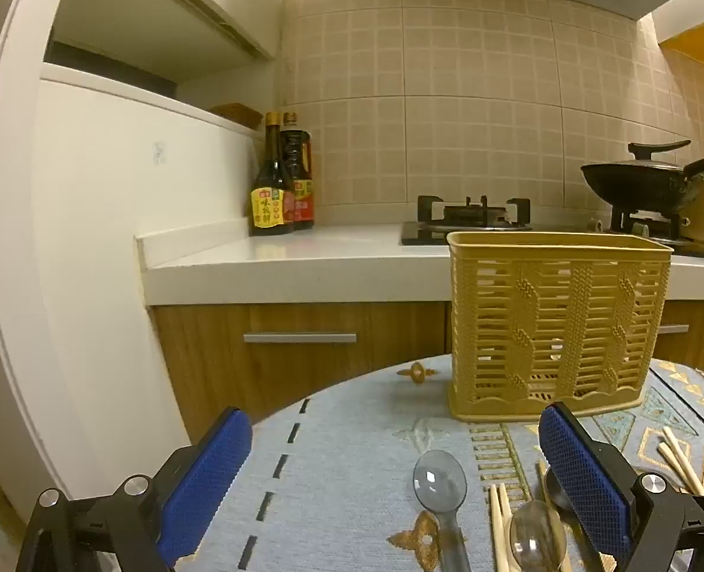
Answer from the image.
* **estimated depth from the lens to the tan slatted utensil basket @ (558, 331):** 0.232 m.
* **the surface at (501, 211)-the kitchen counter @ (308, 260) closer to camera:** The kitchen counter @ (308, 260).
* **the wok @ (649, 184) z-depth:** 0.509 m.
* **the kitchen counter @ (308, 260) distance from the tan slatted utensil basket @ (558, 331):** 0.263 m.
